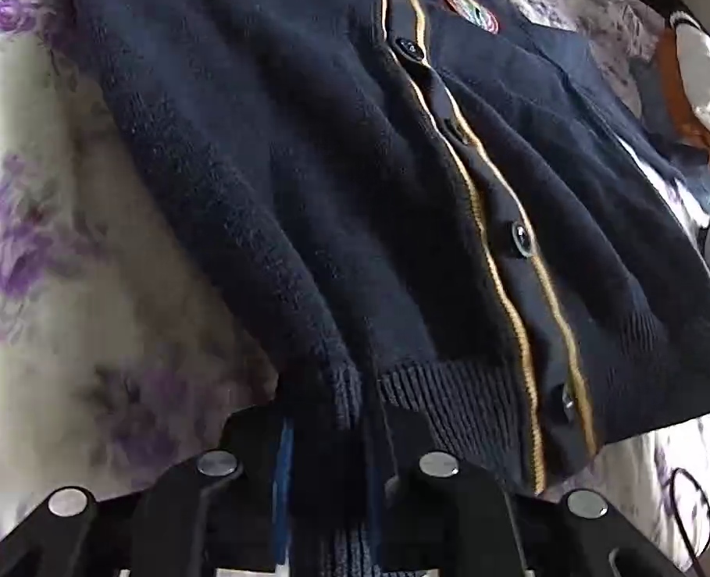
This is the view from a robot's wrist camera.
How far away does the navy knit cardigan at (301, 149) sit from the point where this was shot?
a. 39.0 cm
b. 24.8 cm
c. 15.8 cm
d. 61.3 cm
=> c. 15.8 cm
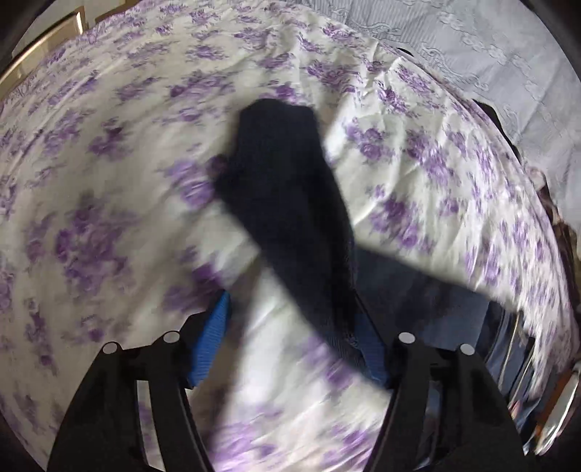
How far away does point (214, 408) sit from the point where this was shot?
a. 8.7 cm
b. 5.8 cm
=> a. 8.7 cm
